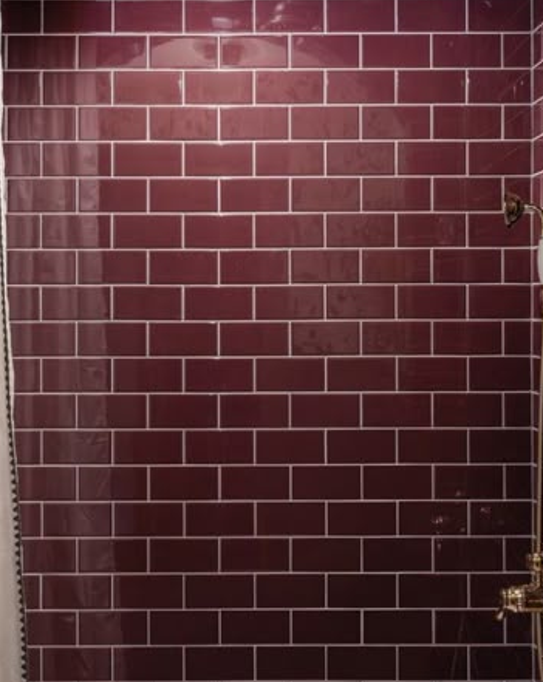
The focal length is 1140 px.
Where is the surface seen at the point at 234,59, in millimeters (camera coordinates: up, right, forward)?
(677, -90, 2741)

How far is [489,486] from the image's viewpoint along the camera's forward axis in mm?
2766

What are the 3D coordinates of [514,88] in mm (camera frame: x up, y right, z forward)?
(601, 577, 2747)

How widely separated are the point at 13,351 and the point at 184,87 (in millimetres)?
758

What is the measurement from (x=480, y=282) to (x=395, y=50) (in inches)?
23.3

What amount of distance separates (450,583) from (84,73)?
1.51m

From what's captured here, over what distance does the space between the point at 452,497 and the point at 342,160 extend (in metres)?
0.85

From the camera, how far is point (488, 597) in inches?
109

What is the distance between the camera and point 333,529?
9.10ft

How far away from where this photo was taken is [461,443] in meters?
2.77

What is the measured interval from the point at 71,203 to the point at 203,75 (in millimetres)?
442

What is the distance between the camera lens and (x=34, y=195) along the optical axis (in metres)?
2.71

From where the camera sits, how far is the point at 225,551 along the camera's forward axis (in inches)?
109

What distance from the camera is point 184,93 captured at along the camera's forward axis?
8.98ft

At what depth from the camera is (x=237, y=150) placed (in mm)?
2747

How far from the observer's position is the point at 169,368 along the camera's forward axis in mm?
2754

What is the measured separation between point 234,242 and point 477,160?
612 mm

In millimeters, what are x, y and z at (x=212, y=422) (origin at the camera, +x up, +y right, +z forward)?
(-198, -143, 2760)
